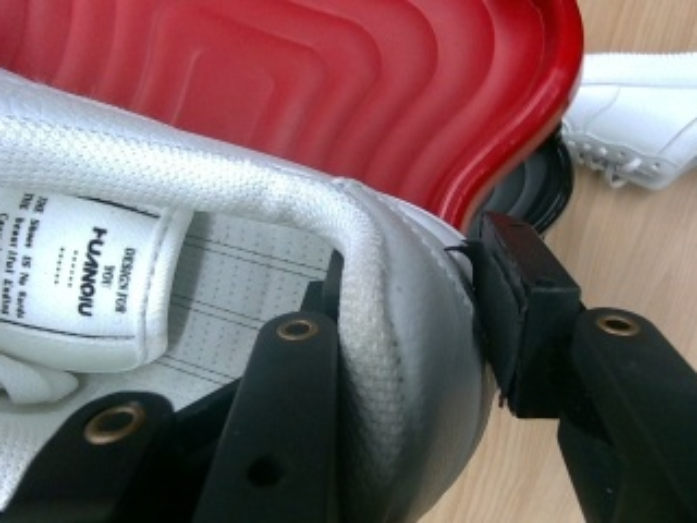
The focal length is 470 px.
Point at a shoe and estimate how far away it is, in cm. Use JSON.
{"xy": [669, 114], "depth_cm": 41.5}
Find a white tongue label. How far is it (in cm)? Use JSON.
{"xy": [64, 260], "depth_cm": 14.1}
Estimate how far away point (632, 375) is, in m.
0.064
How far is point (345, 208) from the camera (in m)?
0.094
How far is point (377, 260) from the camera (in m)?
0.086
